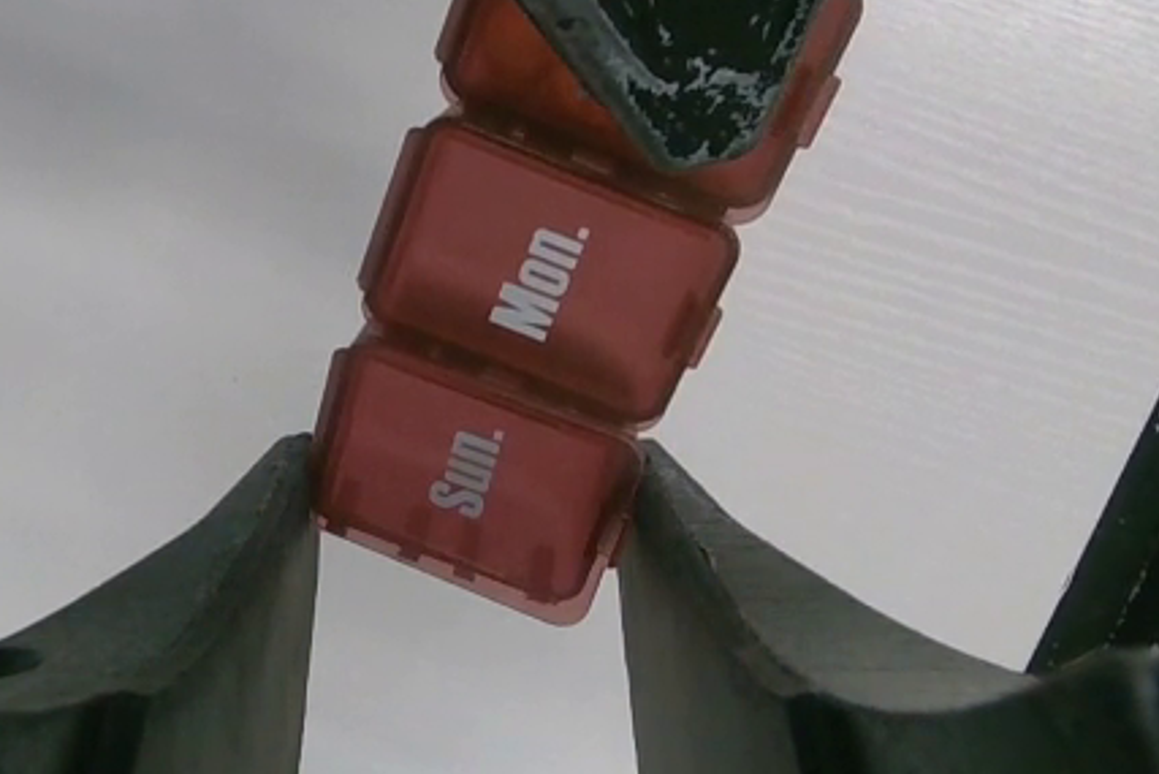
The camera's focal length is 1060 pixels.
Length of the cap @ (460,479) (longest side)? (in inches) 1.6 inches
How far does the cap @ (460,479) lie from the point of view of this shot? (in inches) 5.1 inches
